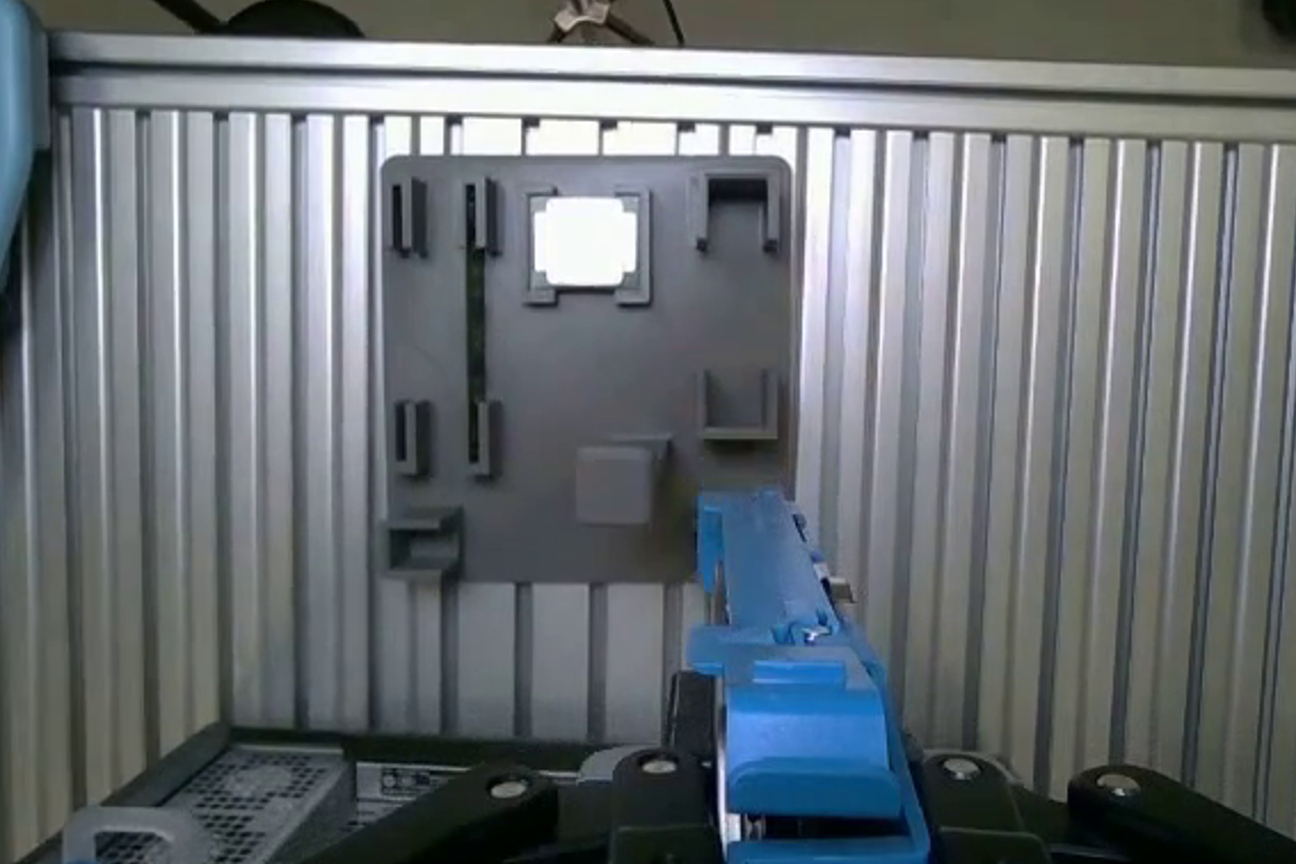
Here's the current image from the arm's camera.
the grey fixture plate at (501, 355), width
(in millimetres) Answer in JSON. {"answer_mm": 209}
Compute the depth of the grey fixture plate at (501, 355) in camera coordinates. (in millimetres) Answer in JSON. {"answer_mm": 459}
